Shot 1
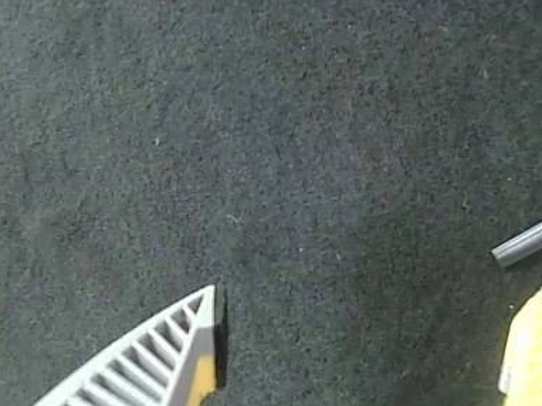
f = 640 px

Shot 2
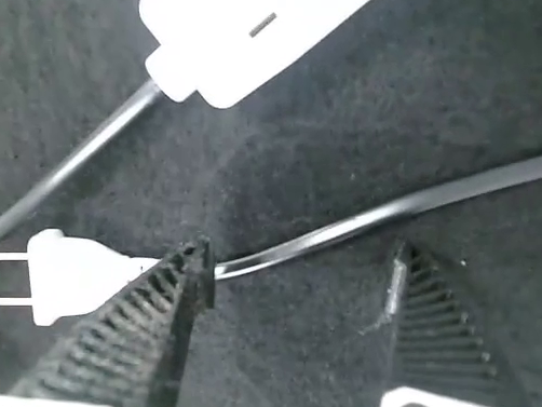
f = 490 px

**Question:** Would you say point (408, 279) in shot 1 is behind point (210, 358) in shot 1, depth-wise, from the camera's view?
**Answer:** Yes.

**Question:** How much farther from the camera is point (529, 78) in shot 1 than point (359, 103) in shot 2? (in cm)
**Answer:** 3.9 centimeters.

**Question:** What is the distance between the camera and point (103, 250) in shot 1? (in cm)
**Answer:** 18.6 centimeters.

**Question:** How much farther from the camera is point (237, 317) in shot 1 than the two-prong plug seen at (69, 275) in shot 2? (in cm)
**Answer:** 3.1 centimeters.

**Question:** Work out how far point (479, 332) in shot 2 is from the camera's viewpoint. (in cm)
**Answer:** 9.2 centimeters.

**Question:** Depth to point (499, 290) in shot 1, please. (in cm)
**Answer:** 14.3 centimeters.

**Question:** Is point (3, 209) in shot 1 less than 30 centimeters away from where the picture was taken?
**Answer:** Yes.

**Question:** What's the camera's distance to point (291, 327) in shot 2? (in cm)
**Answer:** 13.3 centimeters.

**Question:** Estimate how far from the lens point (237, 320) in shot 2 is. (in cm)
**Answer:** 13.5 centimeters.

